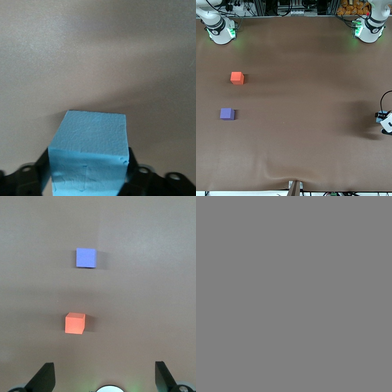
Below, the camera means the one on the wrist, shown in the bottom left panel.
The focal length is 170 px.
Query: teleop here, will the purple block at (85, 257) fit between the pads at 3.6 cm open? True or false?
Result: False
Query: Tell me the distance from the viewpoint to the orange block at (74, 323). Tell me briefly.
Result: That's 61.5 cm.
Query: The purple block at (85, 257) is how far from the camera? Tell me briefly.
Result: I'd estimate 56.5 cm.
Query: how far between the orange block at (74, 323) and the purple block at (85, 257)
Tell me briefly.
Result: It's about 23.6 cm.
